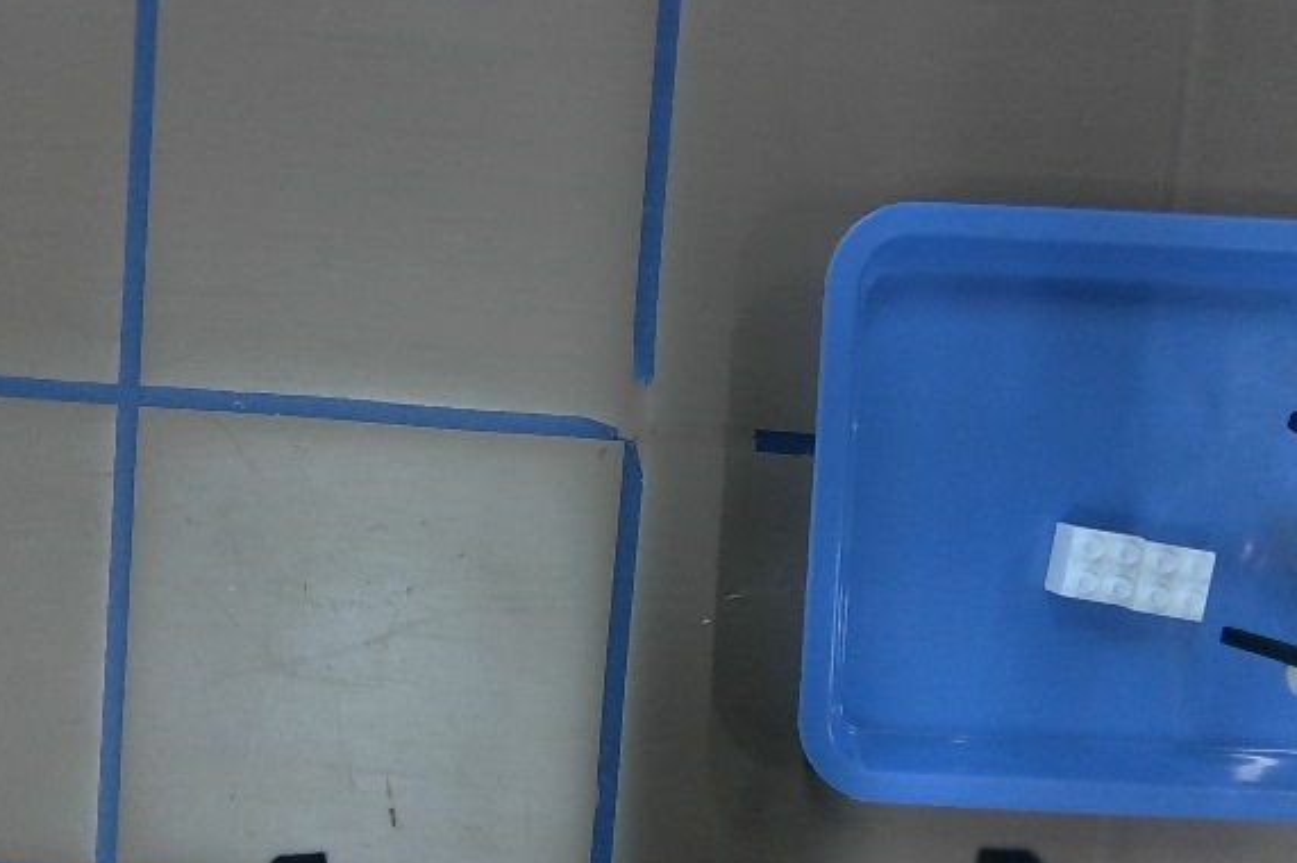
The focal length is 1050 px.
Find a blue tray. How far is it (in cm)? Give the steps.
Pixel: (1036, 366)
Edge pixels: (1046, 809), (1072, 213)
Size in pixels = √((1072 − 1046)² + (809 − 213)²) = 597 px
Real size ≈ 26.3 cm
Depth = focal length × real size ÷ size in pixels = 1050 × 26.3 ÷ 597 = 46.3 cm
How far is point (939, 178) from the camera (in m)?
0.48
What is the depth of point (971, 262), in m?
0.48
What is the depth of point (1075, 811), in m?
0.50
